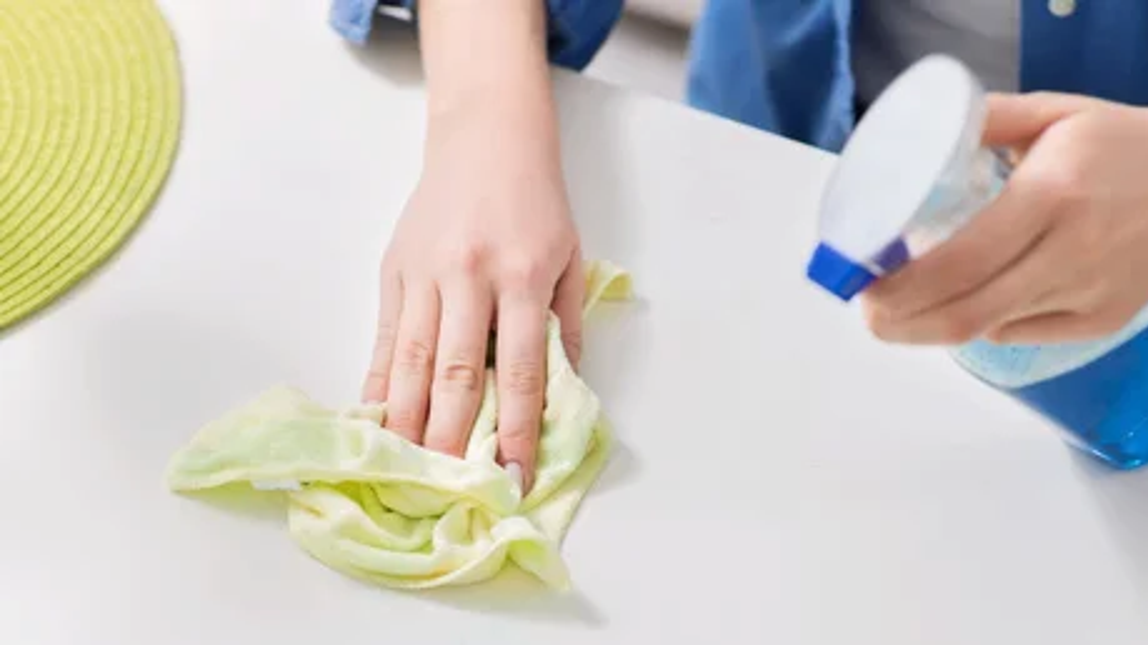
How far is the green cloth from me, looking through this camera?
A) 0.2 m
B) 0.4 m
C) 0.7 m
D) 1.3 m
D)
